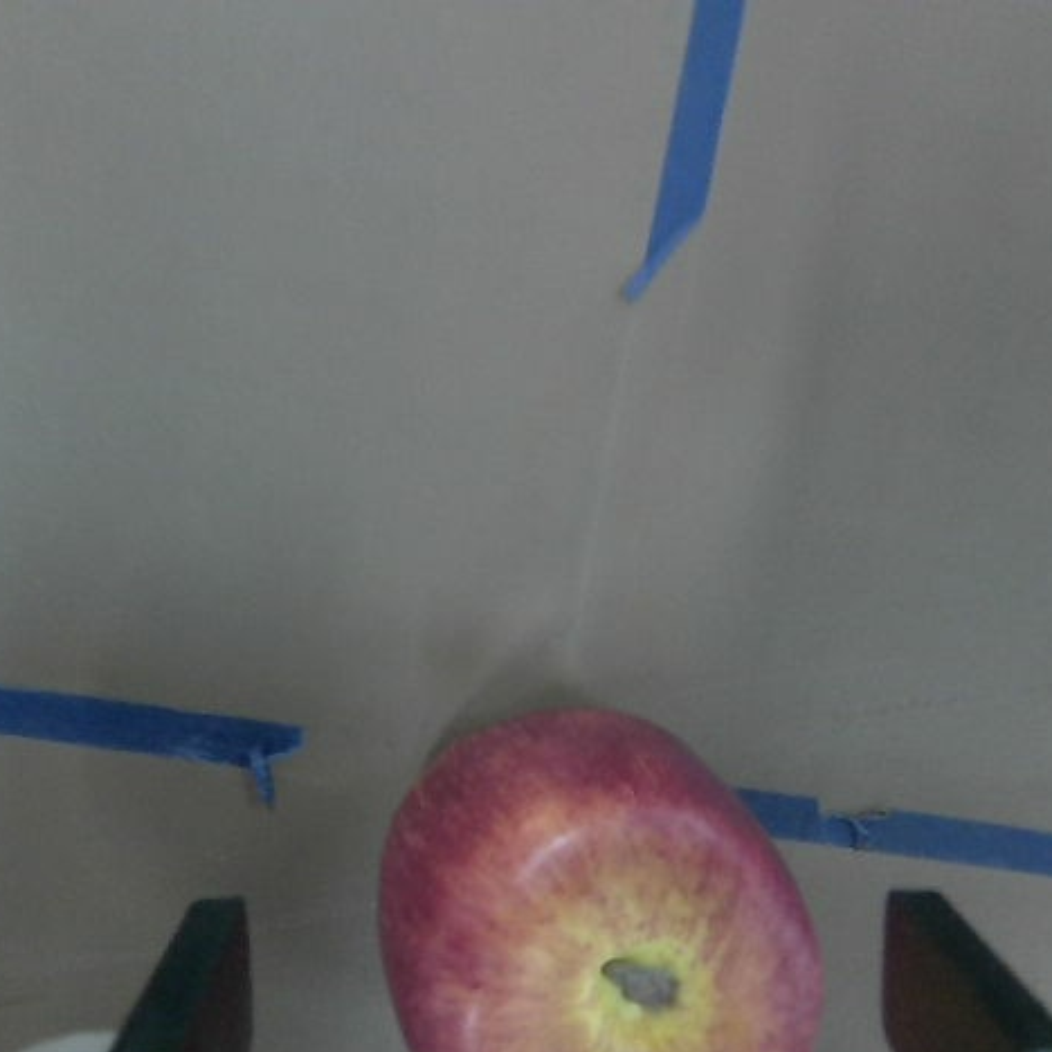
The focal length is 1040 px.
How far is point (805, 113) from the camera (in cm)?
20.5
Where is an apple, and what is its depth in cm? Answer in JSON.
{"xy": [594, 916], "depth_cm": 15.3}
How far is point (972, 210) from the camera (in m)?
0.210
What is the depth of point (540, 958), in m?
0.152
